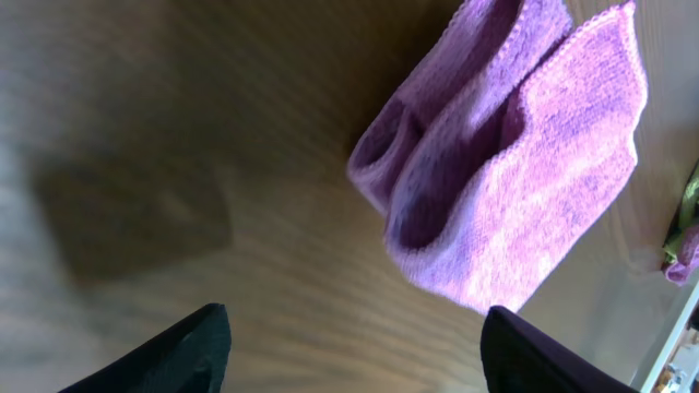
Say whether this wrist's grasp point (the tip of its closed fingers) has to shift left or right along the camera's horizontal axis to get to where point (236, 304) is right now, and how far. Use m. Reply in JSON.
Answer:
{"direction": "left", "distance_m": 0.040}

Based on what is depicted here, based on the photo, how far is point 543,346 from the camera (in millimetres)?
69

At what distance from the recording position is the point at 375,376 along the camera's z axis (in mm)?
192

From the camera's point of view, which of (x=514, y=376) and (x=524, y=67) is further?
(x=524, y=67)

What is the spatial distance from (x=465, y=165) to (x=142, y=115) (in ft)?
0.33

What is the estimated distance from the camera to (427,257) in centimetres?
11.5

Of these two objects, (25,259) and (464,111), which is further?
(464,111)

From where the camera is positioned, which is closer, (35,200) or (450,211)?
(35,200)

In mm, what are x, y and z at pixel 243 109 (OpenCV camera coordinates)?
(-32, -26, 105)

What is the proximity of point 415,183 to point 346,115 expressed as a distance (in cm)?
3.5

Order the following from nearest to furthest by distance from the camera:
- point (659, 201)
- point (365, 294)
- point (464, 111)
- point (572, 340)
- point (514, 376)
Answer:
point (514, 376) < point (464, 111) < point (365, 294) < point (572, 340) < point (659, 201)

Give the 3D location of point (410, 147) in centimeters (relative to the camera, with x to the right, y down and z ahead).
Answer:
(2.0, -1.7, 12.1)

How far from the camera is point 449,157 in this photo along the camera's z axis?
0.390 ft

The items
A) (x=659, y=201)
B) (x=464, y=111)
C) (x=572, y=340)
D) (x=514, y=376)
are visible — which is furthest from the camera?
(x=659, y=201)

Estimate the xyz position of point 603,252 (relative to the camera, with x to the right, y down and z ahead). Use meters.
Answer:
(0.260, 0.057, 0.364)

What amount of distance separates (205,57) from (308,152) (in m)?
0.04

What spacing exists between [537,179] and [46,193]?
170 millimetres

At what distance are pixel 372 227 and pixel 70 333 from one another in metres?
0.11

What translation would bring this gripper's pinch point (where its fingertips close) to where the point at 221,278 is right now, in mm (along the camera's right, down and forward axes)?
(-43, -6, 24)

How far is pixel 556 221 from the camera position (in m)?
0.17

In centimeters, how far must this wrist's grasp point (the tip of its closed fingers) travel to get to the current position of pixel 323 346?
7.4

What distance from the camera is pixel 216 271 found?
0.12 metres

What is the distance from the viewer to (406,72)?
5.40 inches

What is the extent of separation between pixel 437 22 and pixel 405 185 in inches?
2.77

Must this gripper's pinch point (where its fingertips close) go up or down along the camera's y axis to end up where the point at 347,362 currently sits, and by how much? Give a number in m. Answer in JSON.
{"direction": "down", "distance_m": 0.048}

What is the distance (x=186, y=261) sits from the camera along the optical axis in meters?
0.11

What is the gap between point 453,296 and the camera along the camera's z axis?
140mm
